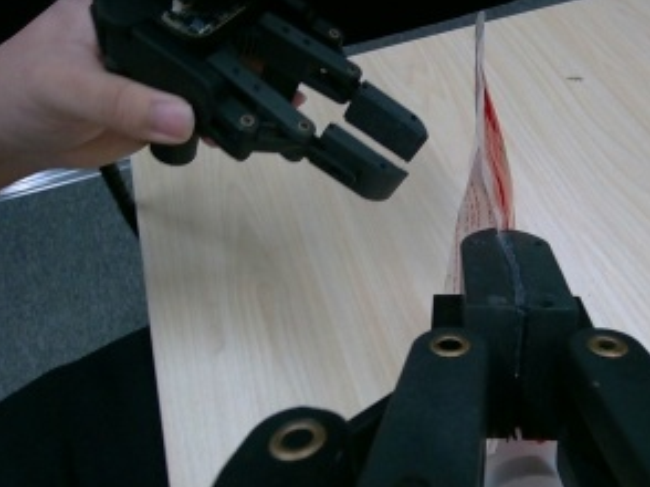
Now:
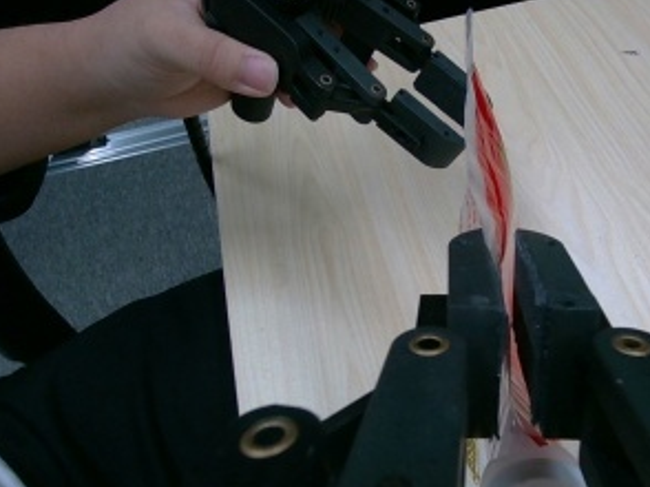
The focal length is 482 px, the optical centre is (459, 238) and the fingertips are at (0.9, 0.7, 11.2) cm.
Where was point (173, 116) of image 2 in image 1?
[81, 166]
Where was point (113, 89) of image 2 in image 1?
[4, 144]
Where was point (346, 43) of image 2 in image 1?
[266, 79]
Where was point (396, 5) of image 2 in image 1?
[318, 36]
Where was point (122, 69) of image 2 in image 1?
[12, 122]
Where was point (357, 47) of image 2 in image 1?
[279, 83]
